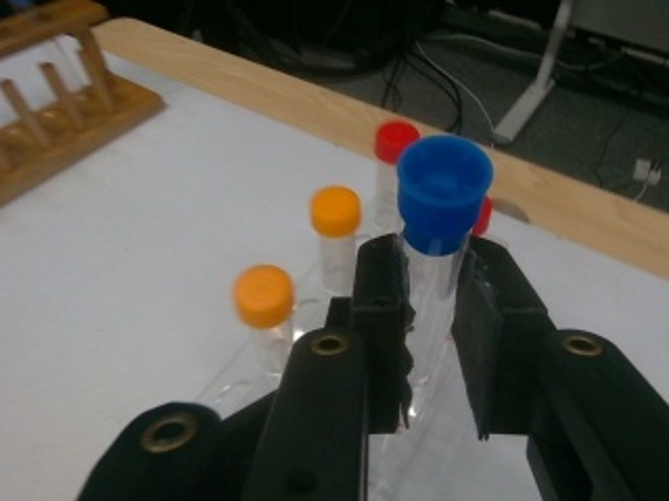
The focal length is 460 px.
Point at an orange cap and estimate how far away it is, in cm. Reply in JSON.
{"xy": [262, 284], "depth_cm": 15.7}
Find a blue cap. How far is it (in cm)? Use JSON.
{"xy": [444, 165], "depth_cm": 7.4}
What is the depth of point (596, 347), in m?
0.070
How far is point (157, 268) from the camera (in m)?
0.308
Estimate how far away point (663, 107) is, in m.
1.558
